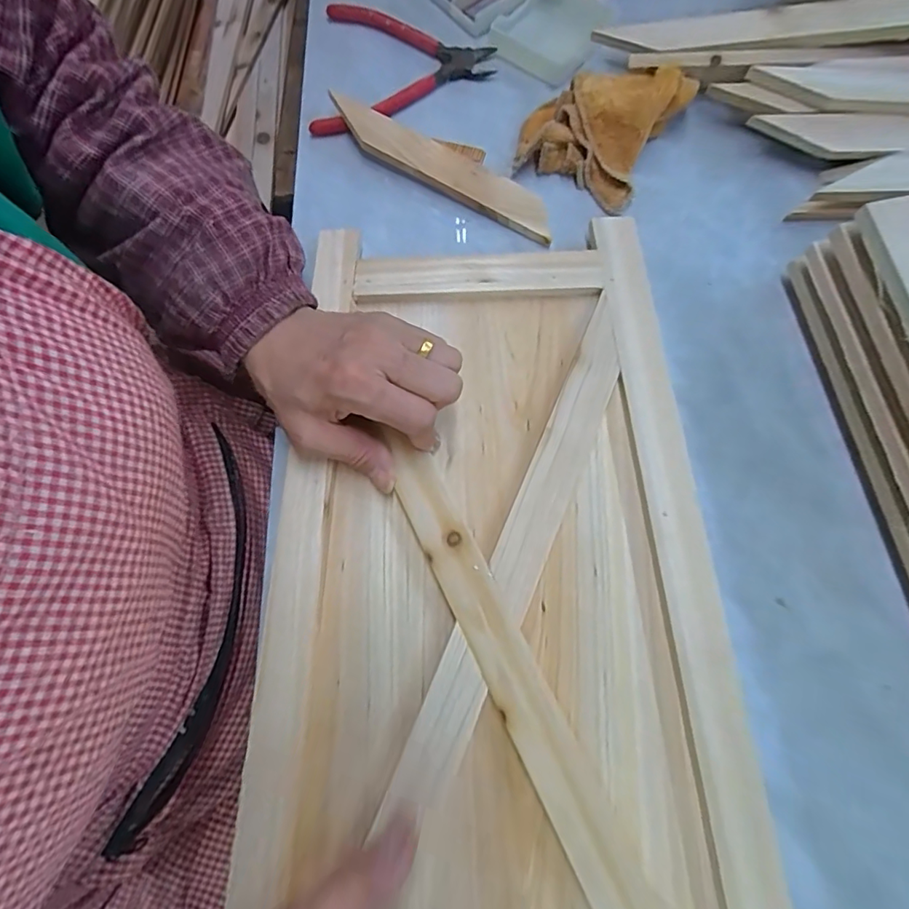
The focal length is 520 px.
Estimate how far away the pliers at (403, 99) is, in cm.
41.2
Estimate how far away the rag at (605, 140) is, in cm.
36.1
